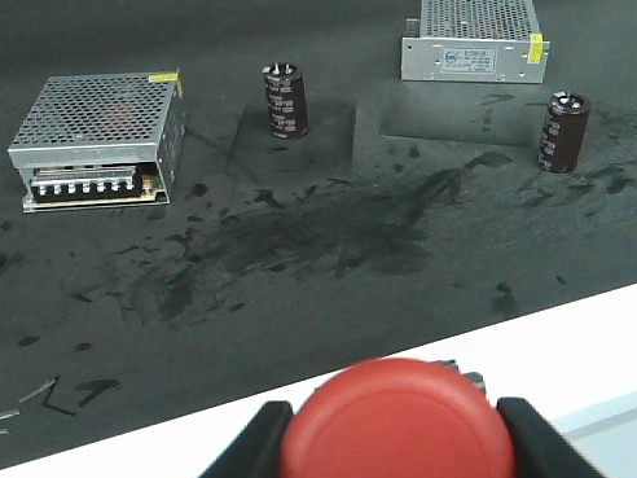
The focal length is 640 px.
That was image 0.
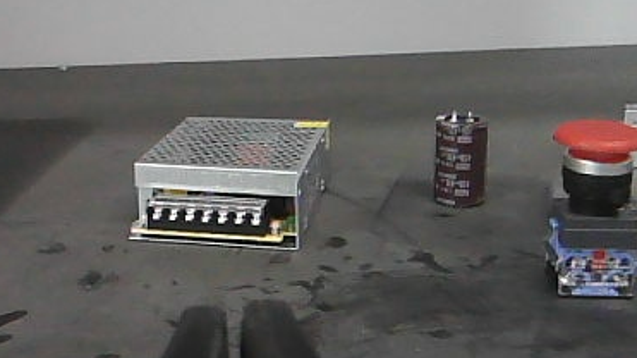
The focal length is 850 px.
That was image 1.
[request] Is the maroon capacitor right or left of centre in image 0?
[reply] right
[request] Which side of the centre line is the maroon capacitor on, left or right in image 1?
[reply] right
